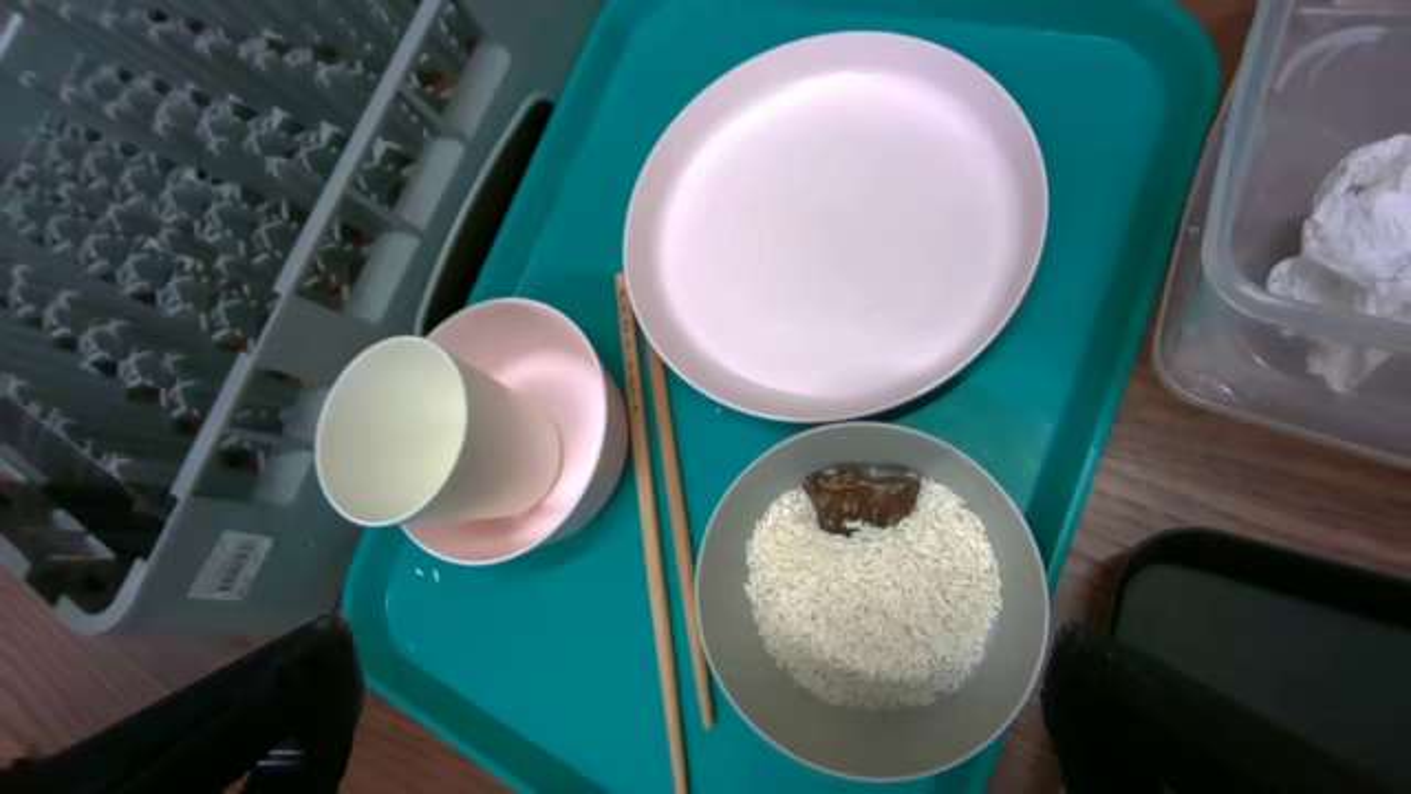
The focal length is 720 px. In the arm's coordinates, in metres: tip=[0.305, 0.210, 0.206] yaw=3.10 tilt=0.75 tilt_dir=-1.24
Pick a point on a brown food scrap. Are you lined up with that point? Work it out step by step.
Brown food scrap: pixel (865, 495)
Going straight down, the gripper lands at: (863, 609)
Error right in the picture ~ 0.003 m
Error up in the picture ~ 0.042 m
Picture right, in the arm's axes = (cos(yaw), sin(yaw)) = (cos(3.10), sin(3.10)) = (-0.999, 0.042)
Picture up, in the arm's axes = (-sin(yaw), cos(yaw)) = (-0.042, -0.999)
Move = error right * picture right + error up * picture up = 0.003 * (-0.999, 0.042) + 0.042 * (-0.042, -0.999) = (-0.005, -0.042) m
Goal = tip + move = (0.305, 0.210) + (-0.005, -0.042) = (0.300, 0.168) m
Distance to move = sqrt((-0.005)**2 + (-0.042)**2) = 0.042 m
Lined up (within 0.02 m)? 0.042 >= 0.02, so no
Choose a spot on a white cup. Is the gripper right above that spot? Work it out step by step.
White cup: pixel (437, 451)
Going straight down, the gripper lands at: (863, 609)
Error right in the picture ~ -0.149 m
Error up in the picture ~ 0.057 m
Picture right, in the arm's axes = (cos(yaw), sin(yaw)) = (cos(3.10), sin(3.10)) = (-0.999, 0.042)
Picture up, in the arm's axes = (-sin(yaw), cos(yaw)) = (-0.042, -0.999)
Move = error right * picture right + error up * picture up = -0.149 * (-0.999, 0.042) + 0.057 * (-0.042, -0.999) = (0.146, -0.063) m
Goal = tip + move = (0.305, 0.210) + (0.146, -0.063) = (0.451, 0.147) m
Distance to move = sqrt(0.146**2 + (-0.063)**2) = 0.159 m
Lined up (within 0.02 m)? 0.159 >= 0.02, so no
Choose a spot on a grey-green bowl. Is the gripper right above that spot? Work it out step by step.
Grey-green bowl: pixel (860, 742)
Going straight down, the gripper lands at: (863, 609)
Error right in the picture ~ -0.002 m
Error up in the picture ~ -0.045 m
Picture right, in the arm's axes = (cos(yaw), sin(yaw)) = (cos(3.10), sin(3.10)) = (-0.999, 0.042)
Picture up, in the arm's axes = (-sin(yaw), cos(yaw)) = (-0.042, -0.999)
Move = error right * picture right + error up * picture up = -0.002 * (-0.999, 0.042) + (-0.045) * (-0.042, -0.999) = (0.004, 0.045) m
Goal = tip + move = (0.305, 0.210) + (0.004, 0.045) = (0.309, 0.255) m
Distance to move = sqrt(0.004**2 + 0.045**2) = 0.045 m
Lined up (within 0.02 m)? 0.045 >= 0.02, so no
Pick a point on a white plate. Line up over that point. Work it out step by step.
White plate: pixel (841, 208)
Going straight down, the gripper lands at: (863, 609)
Error right in the picture ~ -0.003 m
Error up in the picture ~ 0.176 m
Picture right, in the arm's axes = (cos(yaw), sin(yaw)) = (cos(3.10), sin(3.10)) = (-0.999, 0.042)
Picture up, in the arm's axes = (-sin(yaw), cos(yaw)) = (-0.042, -0.999)
Move = error right * picture right + error up * picture up = -0.003 * (-0.999, 0.042) + 0.176 * (-0.042, -0.999) = (-0.004, -0.176) m
Goal = tip + move = (0.305, 0.210) + (-0.004, -0.176) = (0.301, 0.034) m
Distance to move = sqrt((-0.004)**2 + (-0.176)**2) = 0.176 m
Lined up already (within 0.02 m)? 0.176 >= 0.02, so no
